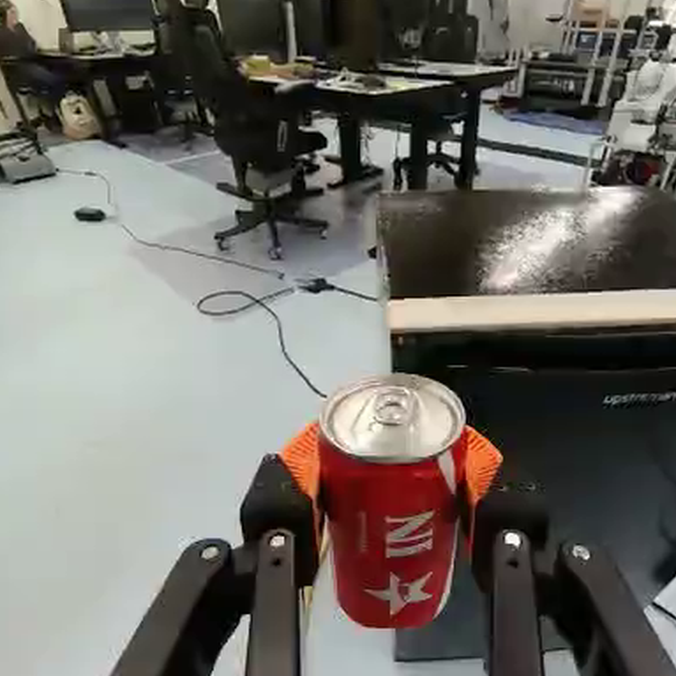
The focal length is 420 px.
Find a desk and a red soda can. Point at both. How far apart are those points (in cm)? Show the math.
Desk: at (420, 103), depth ≈ 166.8 cm
Red soda can: at (392, 539), depth ≈ 16.3 cm
Gap across the image ≈ 112.8 cm
Depth gap = 166.8 − 16.3 = 150.5 cm
Straight-line distance = √(gap across the image² + depth gap²) = √(112.8² + 150.5²) = 188.1 cm
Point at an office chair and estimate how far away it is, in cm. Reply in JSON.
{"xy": [262, 142], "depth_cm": 192.2}
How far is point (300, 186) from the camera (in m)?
2.957
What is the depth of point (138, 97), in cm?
452.7
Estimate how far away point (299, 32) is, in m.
2.391
